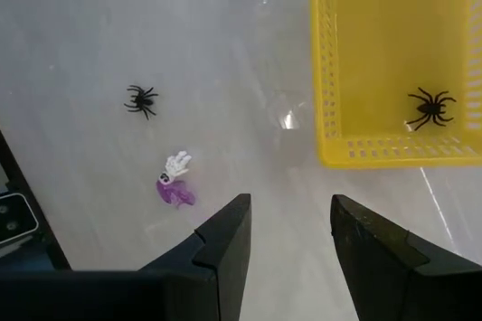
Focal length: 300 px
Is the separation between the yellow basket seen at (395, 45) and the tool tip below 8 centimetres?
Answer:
No
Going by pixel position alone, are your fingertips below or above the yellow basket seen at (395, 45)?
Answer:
Below
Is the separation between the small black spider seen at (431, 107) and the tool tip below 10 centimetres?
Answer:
No
